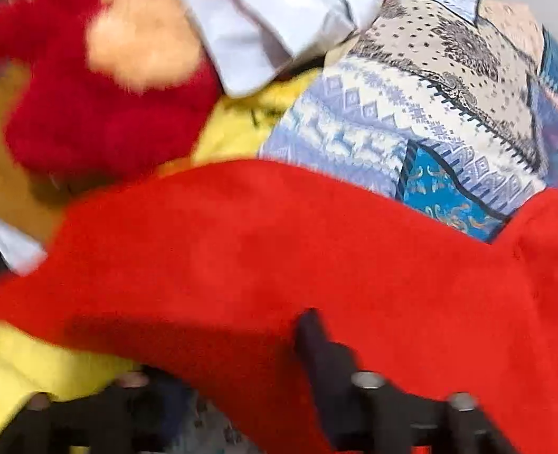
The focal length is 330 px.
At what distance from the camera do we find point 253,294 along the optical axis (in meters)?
0.121

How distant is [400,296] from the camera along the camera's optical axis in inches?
5.51

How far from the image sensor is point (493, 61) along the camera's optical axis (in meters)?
0.318

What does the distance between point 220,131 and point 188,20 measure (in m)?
0.105

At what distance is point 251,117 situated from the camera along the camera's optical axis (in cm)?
25.4

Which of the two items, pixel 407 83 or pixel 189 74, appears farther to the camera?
pixel 407 83

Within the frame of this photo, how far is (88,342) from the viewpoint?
9.9 centimetres

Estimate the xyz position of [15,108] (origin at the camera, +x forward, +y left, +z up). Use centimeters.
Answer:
(17.0, 19.2, 9.1)

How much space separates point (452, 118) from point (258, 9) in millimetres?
211

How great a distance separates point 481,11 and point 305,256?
529 millimetres

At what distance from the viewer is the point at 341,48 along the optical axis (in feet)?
0.991

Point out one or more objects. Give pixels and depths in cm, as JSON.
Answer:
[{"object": "white cloth", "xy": [271, 24], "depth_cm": 27.1}, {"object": "red plush toy", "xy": [102, 108], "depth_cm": 19.8}]

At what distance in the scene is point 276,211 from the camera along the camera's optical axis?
0.144 m

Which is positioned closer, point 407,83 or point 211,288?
point 211,288

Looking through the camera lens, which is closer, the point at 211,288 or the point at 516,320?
the point at 211,288

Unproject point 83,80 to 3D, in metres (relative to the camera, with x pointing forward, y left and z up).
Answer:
(0.188, 0.140, 0.110)

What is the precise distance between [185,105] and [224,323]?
0.610 ft

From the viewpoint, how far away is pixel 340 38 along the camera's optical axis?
31.5cm
